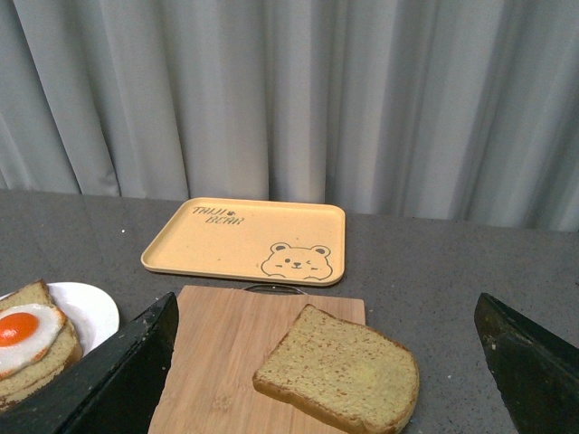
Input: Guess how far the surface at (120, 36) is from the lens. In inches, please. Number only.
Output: 22.0
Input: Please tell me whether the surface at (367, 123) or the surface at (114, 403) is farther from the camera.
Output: surface at (367, 123)
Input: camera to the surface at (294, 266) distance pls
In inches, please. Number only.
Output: 21.6
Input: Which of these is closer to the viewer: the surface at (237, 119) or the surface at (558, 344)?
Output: surface at (558, 344)
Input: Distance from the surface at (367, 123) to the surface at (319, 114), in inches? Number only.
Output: 3.4
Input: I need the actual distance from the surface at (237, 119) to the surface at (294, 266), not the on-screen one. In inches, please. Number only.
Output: 10.9
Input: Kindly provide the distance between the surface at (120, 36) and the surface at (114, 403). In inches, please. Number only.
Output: 24.8
